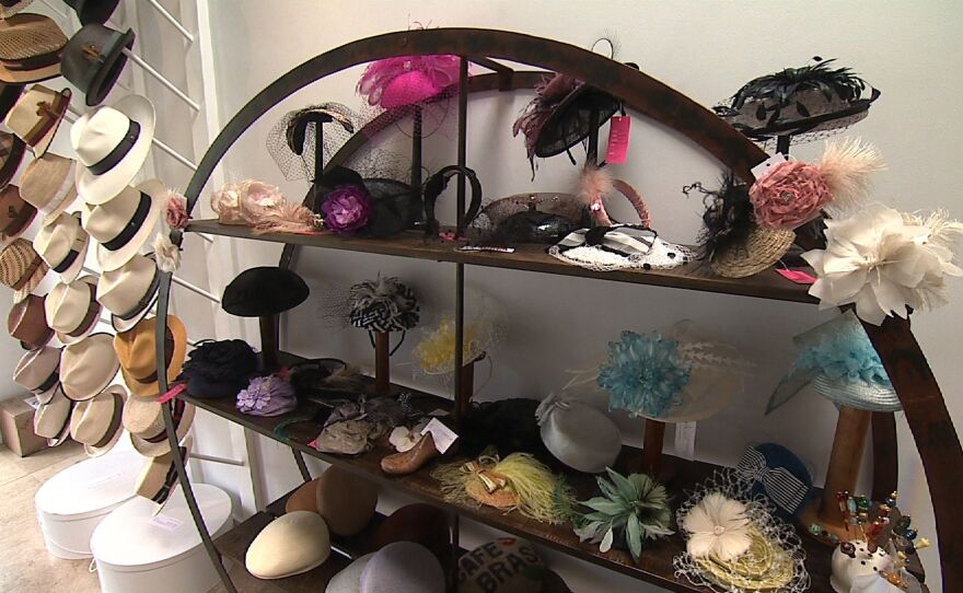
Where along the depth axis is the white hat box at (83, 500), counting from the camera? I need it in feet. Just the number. 7.6
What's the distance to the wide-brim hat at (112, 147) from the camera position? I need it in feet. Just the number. 5.3
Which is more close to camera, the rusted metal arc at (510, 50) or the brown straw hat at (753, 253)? brown straw hat
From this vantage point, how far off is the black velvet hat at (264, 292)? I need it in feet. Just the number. 5.7
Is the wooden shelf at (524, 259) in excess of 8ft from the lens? no
